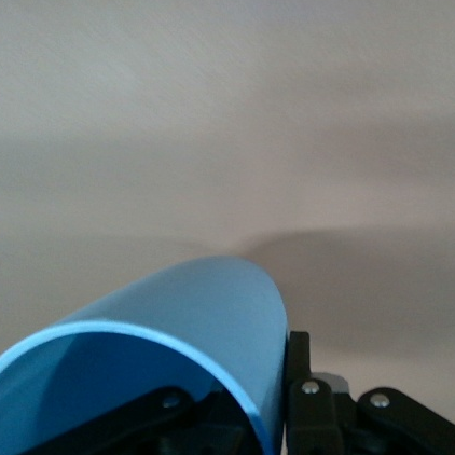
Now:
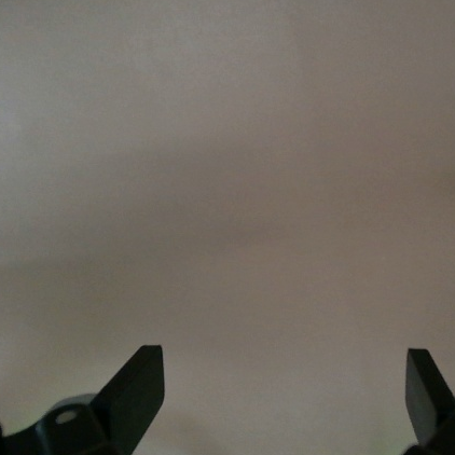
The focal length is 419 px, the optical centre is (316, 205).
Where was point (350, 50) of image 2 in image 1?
[374, 210]
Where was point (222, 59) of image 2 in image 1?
[99, 174]
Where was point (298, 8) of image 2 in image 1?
[281, 108]
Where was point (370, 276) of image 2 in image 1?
out of view
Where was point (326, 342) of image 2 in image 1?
out of view
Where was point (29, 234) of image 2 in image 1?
out of view
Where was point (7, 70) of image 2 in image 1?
out of view
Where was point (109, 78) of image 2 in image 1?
out of view
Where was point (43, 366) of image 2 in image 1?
out of view
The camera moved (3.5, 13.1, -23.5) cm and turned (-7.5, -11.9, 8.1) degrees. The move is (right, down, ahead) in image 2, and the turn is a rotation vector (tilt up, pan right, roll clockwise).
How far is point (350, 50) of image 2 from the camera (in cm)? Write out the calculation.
Same point in image 1: (374, 210)
Lens distortion: small
Corrected for the turn = (374, 210) rotated by (7.5, 11.9, -8.1) degrees = (464, 139)
Parallax in x = 464 - 350 = 114 px
Pixels from centre = 464 - 316 = 148 px
Depth = (focal length * move right - pixels from centre * move ahead) / parallax = (419 * 3.5 - 148 * (-23.5)) / 114 = (1466.5 - (-3478)) / 114 = 4944.5 / 114 = 43.4 cm
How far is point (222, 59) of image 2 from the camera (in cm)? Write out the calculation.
Same point in image 1: (99, 174)
Lens distortion: small
Corrected for the turn = (99, 174) rotated by (7.5, 11.9, -8.1) degrees = (192, 146)
Parallax in y = 146 - 59 = 87 px
Pixels from centre = 146 - 205 = -59 px
Depth = (focal length * move down - pixels from centre * move ahead) / parallax = (419 * 13.1 - (-59) * (-23.5)) / 87 = (5488.9 - 1386.5) / 87 = 4102.4 / 87 = 47.2 cm
